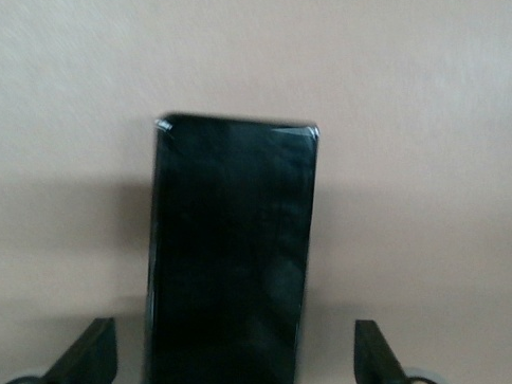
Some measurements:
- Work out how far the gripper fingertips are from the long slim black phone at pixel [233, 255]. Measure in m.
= 0.038
